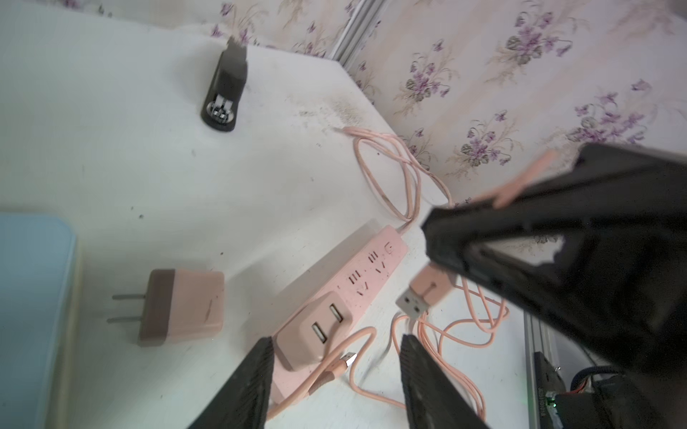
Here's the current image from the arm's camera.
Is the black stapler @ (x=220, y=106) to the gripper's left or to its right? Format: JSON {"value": "left"}
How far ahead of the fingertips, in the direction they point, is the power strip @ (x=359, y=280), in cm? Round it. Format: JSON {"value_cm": 13}
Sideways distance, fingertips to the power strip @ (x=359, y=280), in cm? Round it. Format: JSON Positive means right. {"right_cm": 2}
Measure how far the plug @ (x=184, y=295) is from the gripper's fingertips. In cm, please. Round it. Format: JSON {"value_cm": 12}
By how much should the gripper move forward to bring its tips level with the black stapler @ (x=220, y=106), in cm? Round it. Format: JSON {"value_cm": 23}
